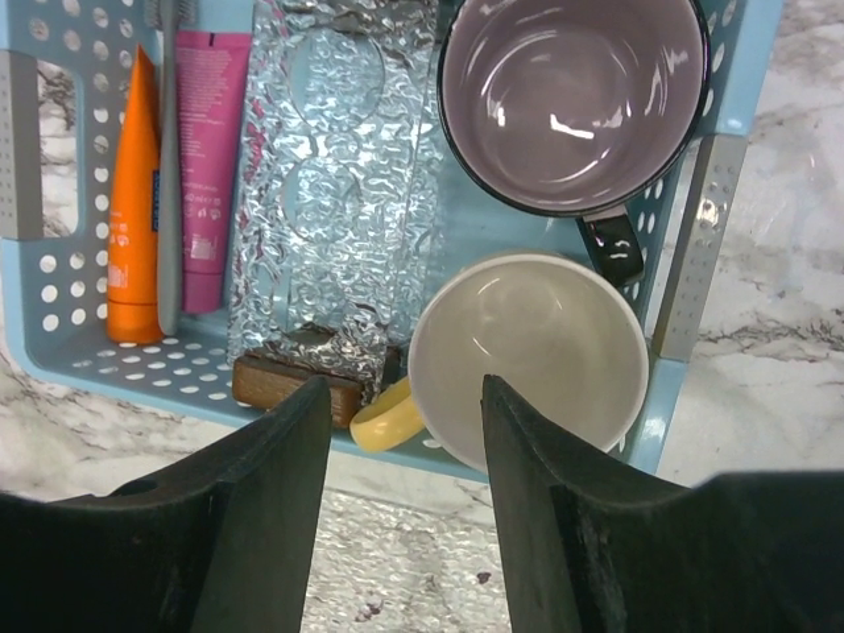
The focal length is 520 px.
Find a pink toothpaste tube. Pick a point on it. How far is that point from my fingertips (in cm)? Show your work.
Where the fingertips would meet: pixel (405, 388), depth ≈ 14.9 cm
Pink toothpaste tube: pixel (212, 60), depth ≈ 26.9 cm
Ahead = object depth - fingertip depth = 26.9 - 14.9 = 12.0 cm
Right of the fingertips ≈ -10.6 cm
Down from the fingertips ≈ -15.6 cm
Total distance = sqrt(ahead^2 + right^2 + down^2) = sqrt(12.0^2 + (-10.6)^2 + (-15.6)^2) = 22.4 cm
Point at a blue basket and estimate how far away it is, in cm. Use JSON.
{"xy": [60, 343], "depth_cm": 25.8}
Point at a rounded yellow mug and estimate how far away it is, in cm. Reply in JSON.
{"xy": [388, 422], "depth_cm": 19.7}
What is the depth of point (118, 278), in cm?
26.8
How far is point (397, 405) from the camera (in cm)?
19.9
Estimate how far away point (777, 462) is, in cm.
27.1
